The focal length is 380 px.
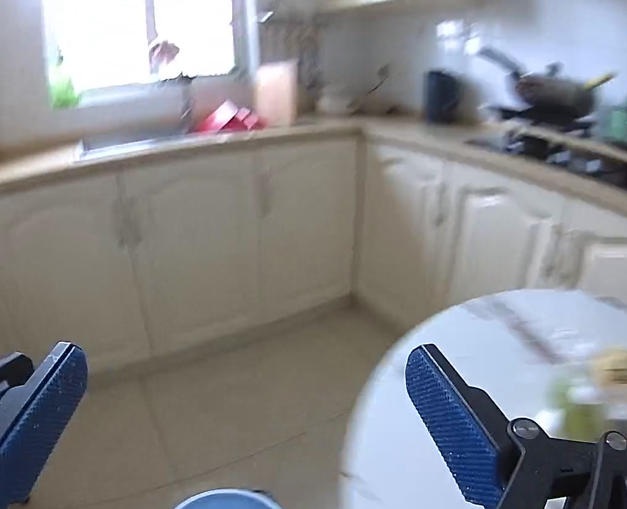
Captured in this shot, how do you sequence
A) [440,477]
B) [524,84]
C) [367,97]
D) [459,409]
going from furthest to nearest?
[367,97] > [524,84] > [440,477] > [459,409]

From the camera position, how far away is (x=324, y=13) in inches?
64.80

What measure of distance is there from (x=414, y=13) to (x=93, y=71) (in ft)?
4.890

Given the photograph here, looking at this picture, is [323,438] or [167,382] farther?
[167,382]

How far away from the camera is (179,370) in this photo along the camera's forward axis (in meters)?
1.271

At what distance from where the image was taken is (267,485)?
2.925ft

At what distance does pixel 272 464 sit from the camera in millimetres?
958

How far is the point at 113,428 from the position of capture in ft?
3.229

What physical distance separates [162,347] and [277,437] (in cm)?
50.0

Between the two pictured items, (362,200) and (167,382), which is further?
(362,200)

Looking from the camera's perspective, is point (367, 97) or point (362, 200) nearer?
point (362, 200)

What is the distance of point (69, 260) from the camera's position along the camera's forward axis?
911 millimetres

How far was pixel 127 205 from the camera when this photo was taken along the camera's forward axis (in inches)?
37.76

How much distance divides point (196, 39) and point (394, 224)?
1.202m

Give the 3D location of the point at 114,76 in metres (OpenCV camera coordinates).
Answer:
(-0.822, -0.766, 1.344)

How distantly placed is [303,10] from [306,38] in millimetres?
146

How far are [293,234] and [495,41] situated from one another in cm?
116.3

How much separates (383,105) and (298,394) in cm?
141.2

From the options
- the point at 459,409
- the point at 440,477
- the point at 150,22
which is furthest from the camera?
the point at 150,22

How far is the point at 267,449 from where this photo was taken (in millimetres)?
1003

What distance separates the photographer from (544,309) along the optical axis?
0.428 meters

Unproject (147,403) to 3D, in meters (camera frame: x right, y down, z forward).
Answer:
(-0.524, 0.501, 1.106)

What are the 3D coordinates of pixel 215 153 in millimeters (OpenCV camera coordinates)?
(-279, -292, 1055)
